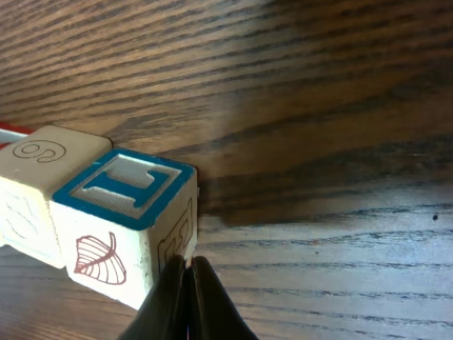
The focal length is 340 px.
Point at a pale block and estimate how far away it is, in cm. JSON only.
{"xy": [122, 207], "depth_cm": 8.3}
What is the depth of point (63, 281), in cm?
17.2
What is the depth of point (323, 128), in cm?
7.9
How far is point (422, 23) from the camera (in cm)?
6.2
